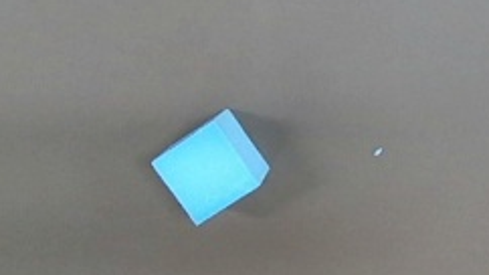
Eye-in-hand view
- Would the blue block at x=215, y=166 make it through a 0.1 meters-wide passage? (yes/no)
- yes
- Give me the range from the camera to the blue block at x=215, y=166. Answer in m.
- roughly 0.587 meters
